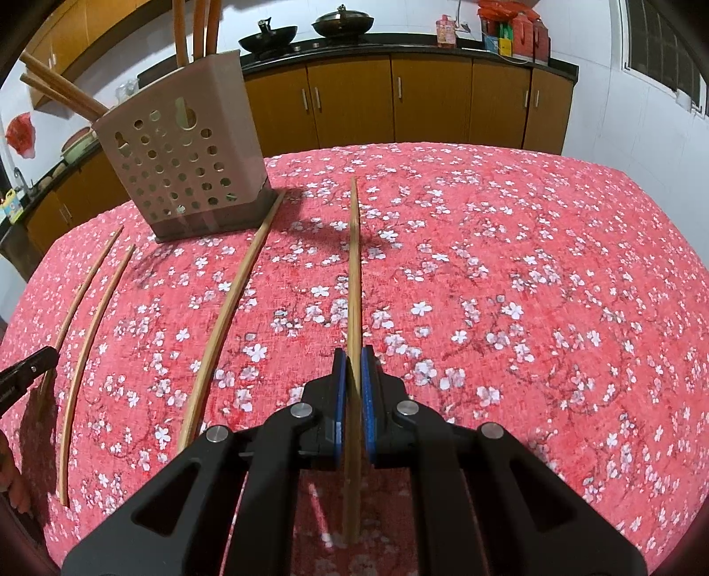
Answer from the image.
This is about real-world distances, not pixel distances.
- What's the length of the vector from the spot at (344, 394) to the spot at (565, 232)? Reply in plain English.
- The Euclidean distance from the spot at (344, 394) to the spot at (565, 232) measures 224 mm.
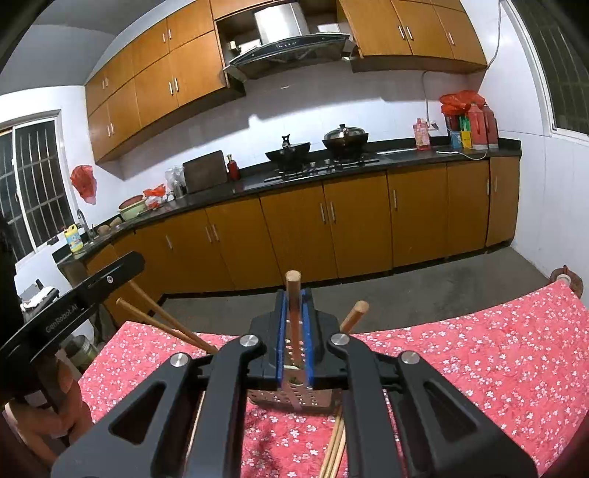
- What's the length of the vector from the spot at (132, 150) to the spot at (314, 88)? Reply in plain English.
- The Euclidean distance from the spot at (132, 150) to the spot at (314, 88) measures 1913 mm.
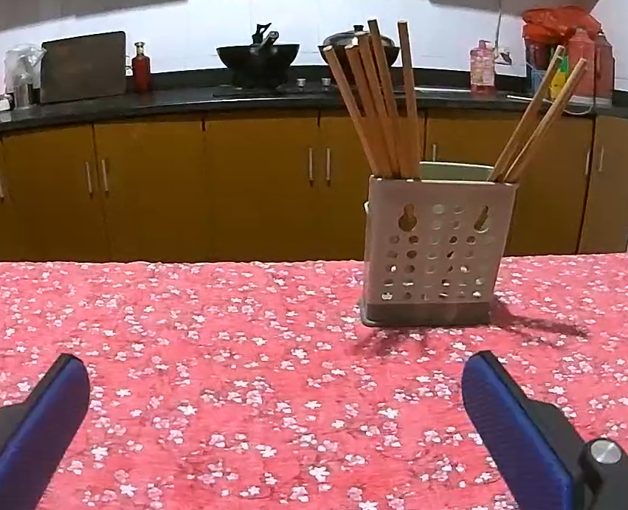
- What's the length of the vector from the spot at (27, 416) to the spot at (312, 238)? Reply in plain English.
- The Euclidean distance from the spot at (27, 416) to the spot at (312, 238) measures 1521 mm.
